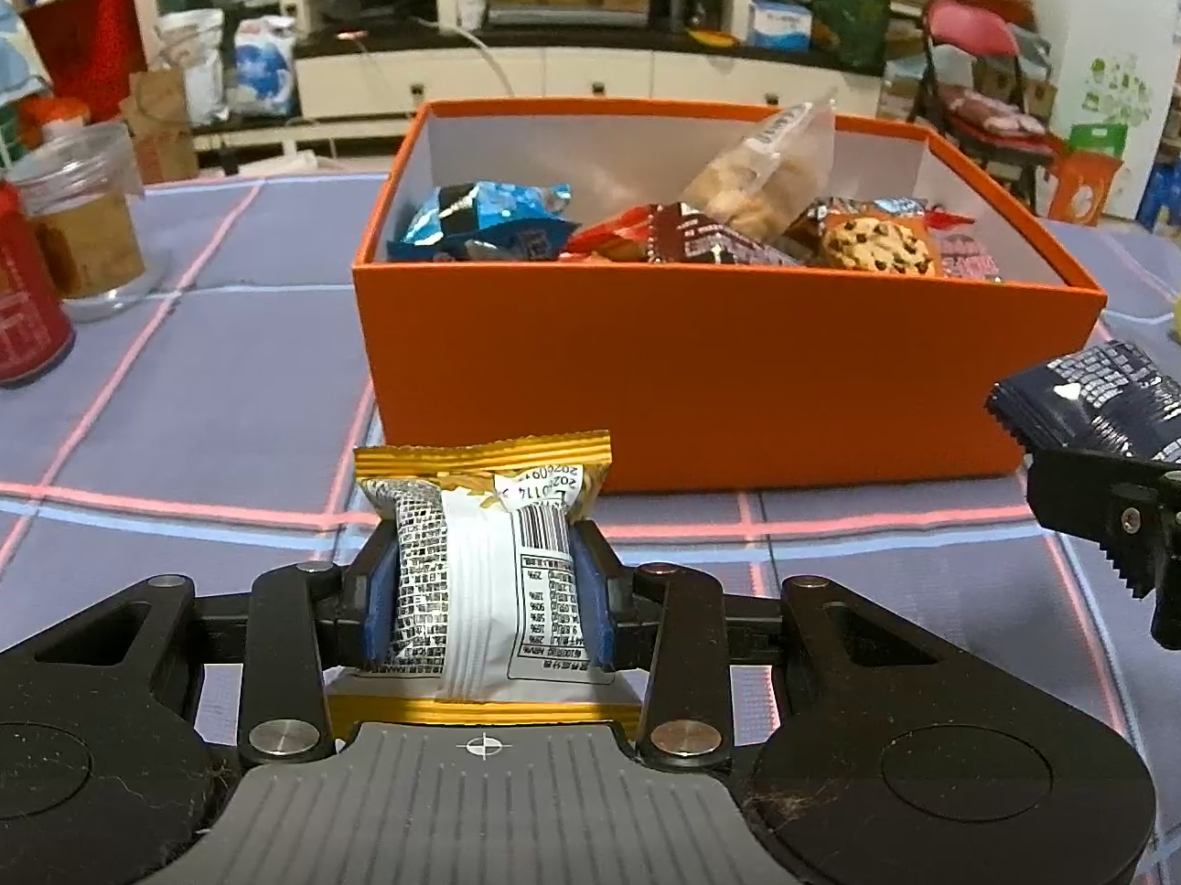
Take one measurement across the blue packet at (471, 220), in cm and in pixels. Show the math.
True size ≈ 6.1 cm
Opposite edges: (410, 221), (568, 220)
Size in the image = √((568 − 410)² + (221 − 220)²) = 158 px
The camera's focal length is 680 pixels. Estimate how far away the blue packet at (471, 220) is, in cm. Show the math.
Distance = focal length × true size / size in the image = 680 × 6.1 / 158 = 26.3 cm
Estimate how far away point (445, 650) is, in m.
0.115
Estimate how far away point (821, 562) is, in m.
0.227
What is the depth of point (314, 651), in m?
0.079
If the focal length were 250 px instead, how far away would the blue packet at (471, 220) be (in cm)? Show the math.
Distance = focal length × true size / size in the image = 250 × 6.1 / 158 = 9.7 cm
